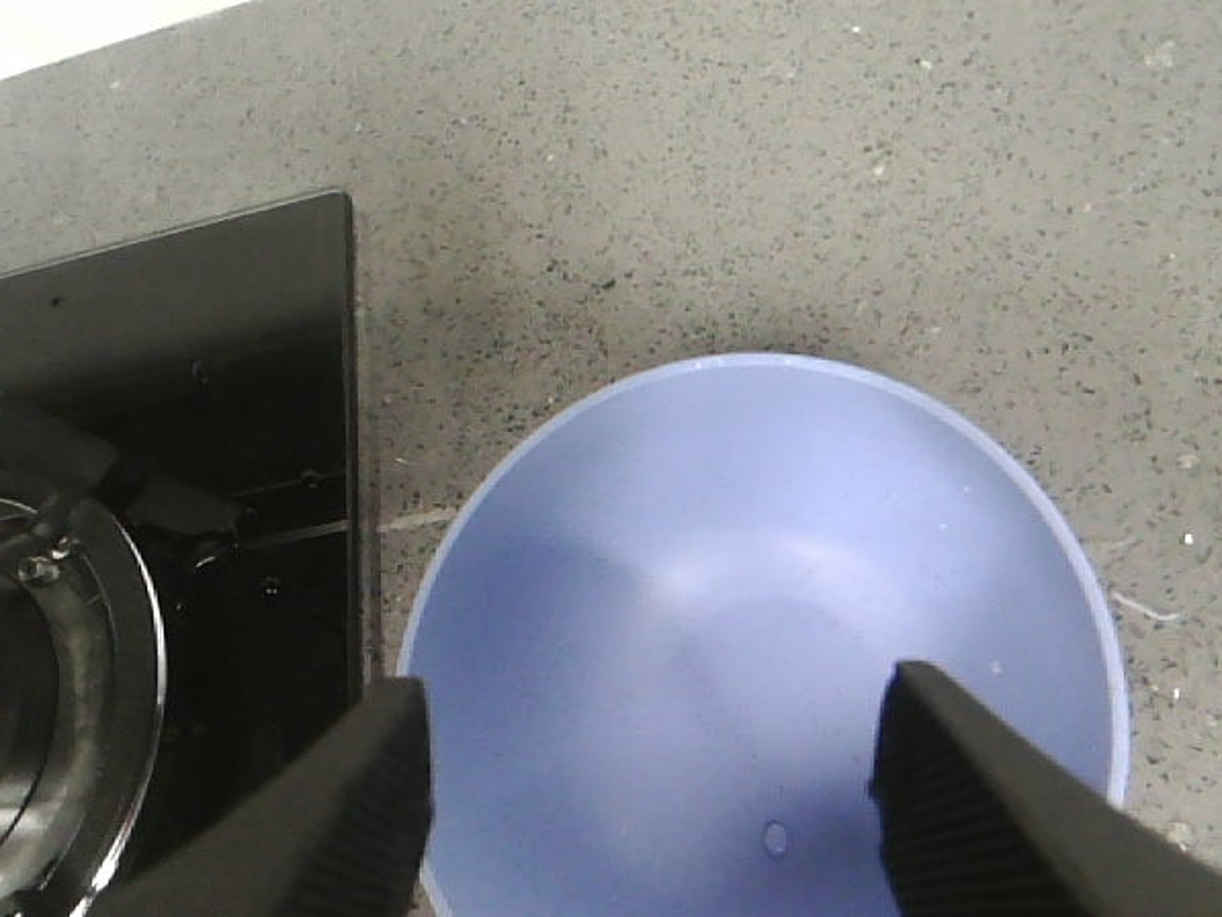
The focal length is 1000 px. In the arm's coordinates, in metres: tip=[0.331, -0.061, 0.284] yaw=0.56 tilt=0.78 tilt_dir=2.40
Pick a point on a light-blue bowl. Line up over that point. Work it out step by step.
Light-blue bowl: at (674, 602)
Spot straight below the gripper: (822, 813)
Offset right in the image ≈ -0.036 m
Offset up in the image ≈ 0.058 m
Image right, in the arm's axes = (cos(yaw), sin(yaw)) = (cos(0.56), sin(0.56)) = (0.847, 0.531)
Image up, in the arm's axes = (-sin(yaw), cos(yaw)) = (-0.531, 0.847)
Move = offset right · image right + offset up · image up = -0.036 · (0.847, 0.531) + 0.058 · (-0.531, 0.847) = (-0.061, 0.030) m
New position = tip + move = (0.331, -0.061) + (-0.061, 0.030) = (0.270, -0.031) m
Distance to move = √((-0.061)² + 0.030²) = 0.068 m
Lined up to begin with (within 0.02 m)? 0.068 ≥ 0.02, so no
